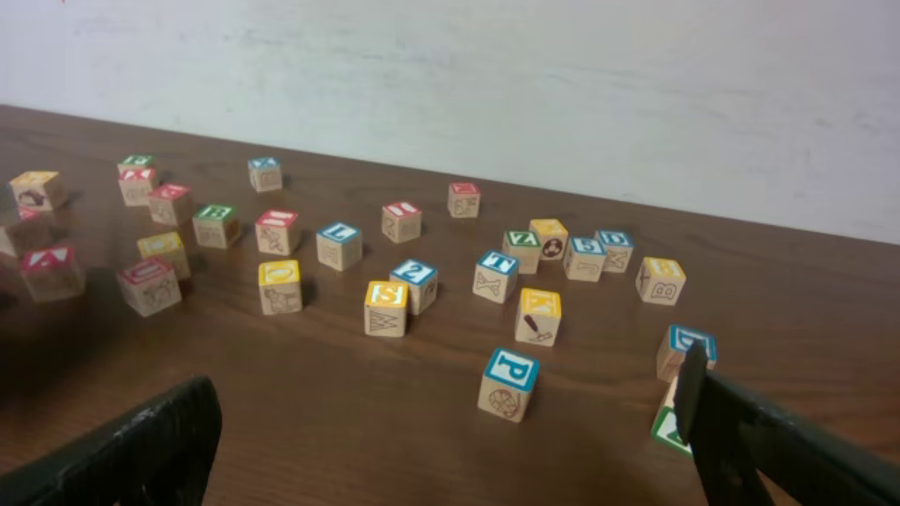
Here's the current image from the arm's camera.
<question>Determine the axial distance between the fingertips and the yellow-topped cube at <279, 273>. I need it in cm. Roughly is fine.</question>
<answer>24</answer>
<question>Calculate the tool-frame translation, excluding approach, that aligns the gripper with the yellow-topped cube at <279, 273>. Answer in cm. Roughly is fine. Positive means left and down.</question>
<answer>13, 9</answer>
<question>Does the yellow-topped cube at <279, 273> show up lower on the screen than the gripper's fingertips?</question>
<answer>no</answer>
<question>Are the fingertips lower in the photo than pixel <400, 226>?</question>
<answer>yes</answer>
